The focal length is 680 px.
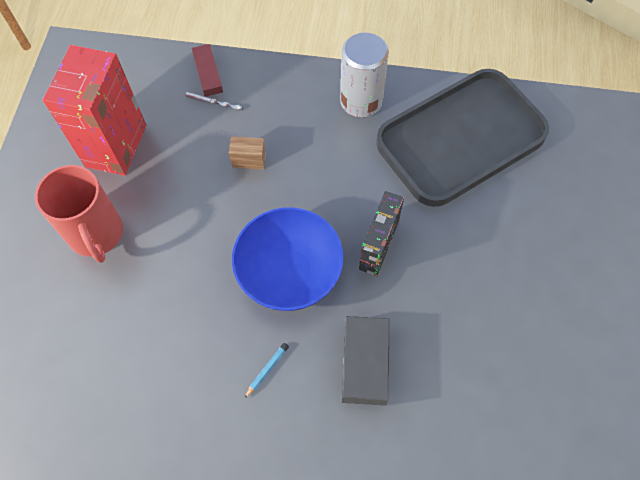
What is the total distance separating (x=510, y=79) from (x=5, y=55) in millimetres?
1704

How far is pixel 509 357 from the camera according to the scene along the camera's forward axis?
2.901 feet

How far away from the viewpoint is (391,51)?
2.126m

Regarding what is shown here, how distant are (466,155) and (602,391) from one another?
378 millimetres

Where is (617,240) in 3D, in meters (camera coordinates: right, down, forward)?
(0.418, 0.001, 0.952)

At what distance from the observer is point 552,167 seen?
100.2cm

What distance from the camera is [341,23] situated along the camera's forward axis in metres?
2.174

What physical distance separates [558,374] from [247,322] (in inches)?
16.19

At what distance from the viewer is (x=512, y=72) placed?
208.8 centimetres

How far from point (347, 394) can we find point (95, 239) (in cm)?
39.3

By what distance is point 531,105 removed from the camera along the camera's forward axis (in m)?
1.025

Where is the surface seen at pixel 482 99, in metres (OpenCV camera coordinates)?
(0.252, -0.218, 1.050)

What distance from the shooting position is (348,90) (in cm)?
98.9

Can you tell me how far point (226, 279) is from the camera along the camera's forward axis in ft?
3.061

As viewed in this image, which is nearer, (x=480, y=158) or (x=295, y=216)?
(x=295, y=216)

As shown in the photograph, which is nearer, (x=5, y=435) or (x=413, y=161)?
(x=5, y=435)

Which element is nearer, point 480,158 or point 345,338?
point 345,338
